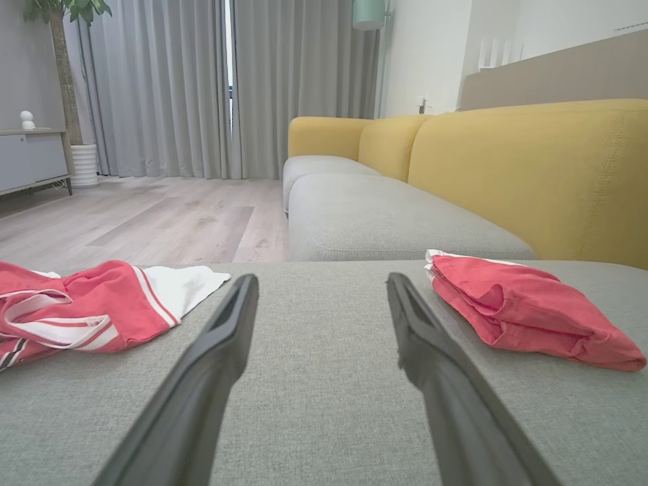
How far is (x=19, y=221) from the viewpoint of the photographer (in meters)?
1.876

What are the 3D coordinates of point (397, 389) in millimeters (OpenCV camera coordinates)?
(58, 116, 255)

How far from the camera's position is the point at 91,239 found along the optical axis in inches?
64.91

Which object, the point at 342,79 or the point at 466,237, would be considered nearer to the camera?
the point at 466,237

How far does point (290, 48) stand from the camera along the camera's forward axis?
11.249 ft

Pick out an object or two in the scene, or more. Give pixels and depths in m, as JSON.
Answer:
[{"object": "curtains", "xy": [172, 87], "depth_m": 3.373}]

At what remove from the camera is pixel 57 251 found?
1.491m

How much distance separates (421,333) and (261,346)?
0.242 metres

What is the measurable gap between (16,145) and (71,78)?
42.14 inches

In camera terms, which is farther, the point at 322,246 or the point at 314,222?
the point at 314,222

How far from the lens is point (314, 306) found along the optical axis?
0.366 metres

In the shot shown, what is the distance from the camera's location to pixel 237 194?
2.848 metres

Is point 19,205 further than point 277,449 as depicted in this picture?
Yes

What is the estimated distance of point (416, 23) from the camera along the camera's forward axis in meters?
2.500

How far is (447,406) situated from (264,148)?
3835 millimetres

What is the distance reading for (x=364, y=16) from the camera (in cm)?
296.8

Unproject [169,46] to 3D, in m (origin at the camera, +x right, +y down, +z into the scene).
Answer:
(-1.527, -1.946, 3.279)

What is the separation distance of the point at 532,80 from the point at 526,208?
778 millimetres
